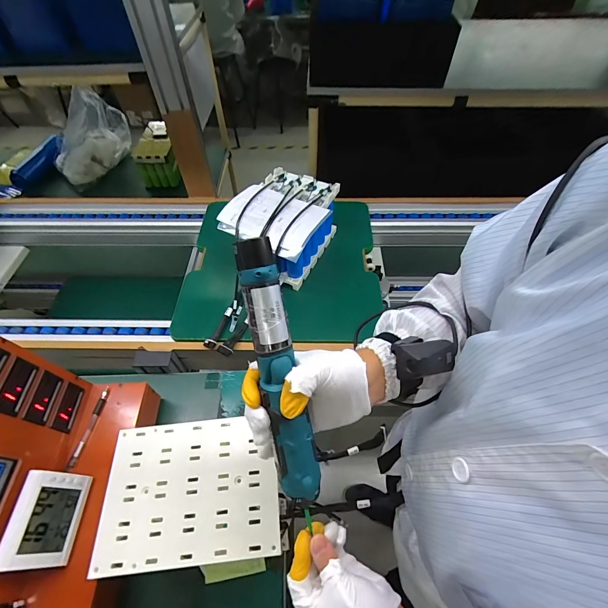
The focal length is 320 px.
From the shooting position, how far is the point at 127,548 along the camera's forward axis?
0.41 m

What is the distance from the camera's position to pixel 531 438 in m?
0.23

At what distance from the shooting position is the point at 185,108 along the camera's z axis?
0.80 m

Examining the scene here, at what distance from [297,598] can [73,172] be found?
156.3cm

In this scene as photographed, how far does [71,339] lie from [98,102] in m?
1.14

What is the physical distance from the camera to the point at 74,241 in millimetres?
1047

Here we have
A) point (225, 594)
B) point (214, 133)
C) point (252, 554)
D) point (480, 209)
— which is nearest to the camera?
point (252, 554)

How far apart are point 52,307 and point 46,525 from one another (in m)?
1.10

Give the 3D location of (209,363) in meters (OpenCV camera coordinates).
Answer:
(-0.227, 0.143, 0.775)

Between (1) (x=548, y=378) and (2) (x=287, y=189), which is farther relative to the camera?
(2) (x=287, y=189)

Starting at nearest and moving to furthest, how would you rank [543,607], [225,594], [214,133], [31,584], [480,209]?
[543,607]
[31,584]
[225,594]
[480,209]
[214,133]

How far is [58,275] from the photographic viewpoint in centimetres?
128.1

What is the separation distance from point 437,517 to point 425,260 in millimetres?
948

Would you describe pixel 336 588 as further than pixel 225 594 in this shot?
No

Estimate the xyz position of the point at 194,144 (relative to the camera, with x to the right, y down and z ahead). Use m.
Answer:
(-0.296, -0.433, 0.876)

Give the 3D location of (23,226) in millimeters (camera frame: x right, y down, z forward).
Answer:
(-876, -241, 1009)

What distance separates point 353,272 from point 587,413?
28.12 inches

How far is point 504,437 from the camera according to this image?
249 mm

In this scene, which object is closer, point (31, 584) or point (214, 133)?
point (31, 584)

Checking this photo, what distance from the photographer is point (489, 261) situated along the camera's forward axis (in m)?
0.34

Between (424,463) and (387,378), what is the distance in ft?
0.36

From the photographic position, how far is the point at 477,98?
83.1 centimetres

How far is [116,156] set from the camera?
1380 millimetres
